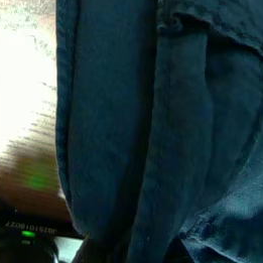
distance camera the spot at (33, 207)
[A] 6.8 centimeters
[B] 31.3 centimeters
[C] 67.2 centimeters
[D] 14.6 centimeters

B

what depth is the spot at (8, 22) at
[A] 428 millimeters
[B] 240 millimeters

B

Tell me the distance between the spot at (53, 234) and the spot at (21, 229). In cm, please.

3.1 centimeters.

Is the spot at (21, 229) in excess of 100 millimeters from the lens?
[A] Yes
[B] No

A

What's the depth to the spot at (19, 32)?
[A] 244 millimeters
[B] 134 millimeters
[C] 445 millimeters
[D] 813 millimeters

A

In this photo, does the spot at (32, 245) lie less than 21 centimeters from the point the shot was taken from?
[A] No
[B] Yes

A

